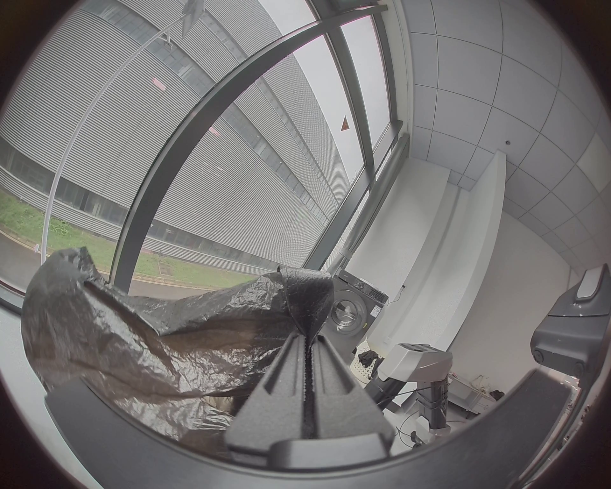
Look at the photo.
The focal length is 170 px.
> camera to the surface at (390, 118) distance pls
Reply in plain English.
The surface at (390, 118) sits 169 cm from the camera.
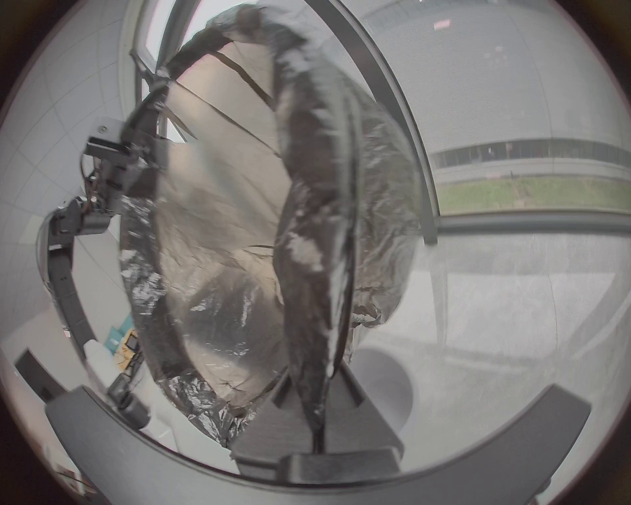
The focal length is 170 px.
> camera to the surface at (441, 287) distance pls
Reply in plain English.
The surface at (441, 287) sits 54 cm from the camera.
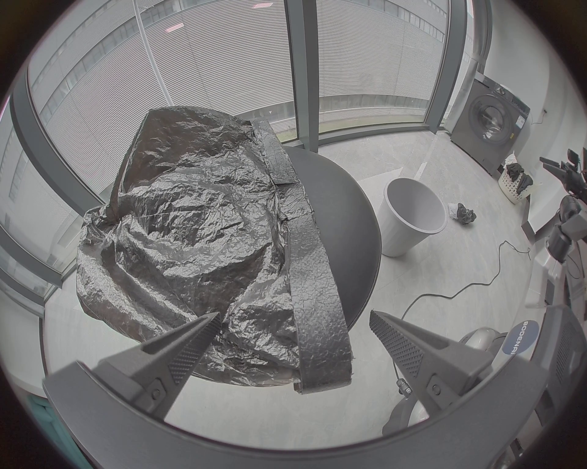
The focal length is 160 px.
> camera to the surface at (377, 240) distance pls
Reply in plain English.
The surface at (377, 240) sits 15 cm from the camera.
